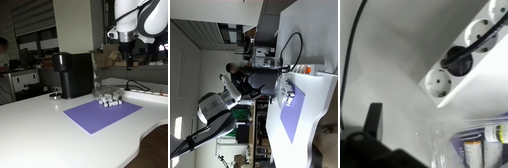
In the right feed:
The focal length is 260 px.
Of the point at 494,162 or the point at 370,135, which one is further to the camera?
the point at 494,162

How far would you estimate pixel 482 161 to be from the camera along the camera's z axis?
36.7 centimetres

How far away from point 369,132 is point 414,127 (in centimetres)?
32.6

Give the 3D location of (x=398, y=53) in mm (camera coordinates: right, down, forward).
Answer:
(-45, -52, 444)

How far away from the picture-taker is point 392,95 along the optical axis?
1.517 ft

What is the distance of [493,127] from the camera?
1.079ft

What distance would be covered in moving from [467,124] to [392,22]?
20.9 cm

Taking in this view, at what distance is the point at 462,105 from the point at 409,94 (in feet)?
0.317

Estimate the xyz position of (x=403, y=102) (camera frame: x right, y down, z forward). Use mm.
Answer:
(-35, 32, 452)

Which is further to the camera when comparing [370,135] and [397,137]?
[397,137]

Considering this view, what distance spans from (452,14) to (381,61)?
0.514 feet

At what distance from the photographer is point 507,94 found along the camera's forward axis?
35.7 cm

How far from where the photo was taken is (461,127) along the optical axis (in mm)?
401

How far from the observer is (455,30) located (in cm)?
38.3

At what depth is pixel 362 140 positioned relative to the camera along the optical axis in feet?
0.367

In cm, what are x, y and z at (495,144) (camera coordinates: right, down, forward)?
(9.3, 7.9, 35.1)

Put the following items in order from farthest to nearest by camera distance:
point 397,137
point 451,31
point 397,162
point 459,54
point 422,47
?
point 397,137
point 422,47
point 451,31
point 459,54
point 397,162

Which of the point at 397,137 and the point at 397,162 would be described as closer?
the point at 397,162

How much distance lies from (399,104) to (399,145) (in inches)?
3.00

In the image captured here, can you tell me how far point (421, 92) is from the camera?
1.413 ft

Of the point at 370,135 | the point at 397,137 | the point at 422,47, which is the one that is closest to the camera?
the point at 370,135

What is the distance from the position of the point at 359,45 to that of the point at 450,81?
0.214 meters

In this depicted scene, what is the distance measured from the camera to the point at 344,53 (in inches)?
20.19
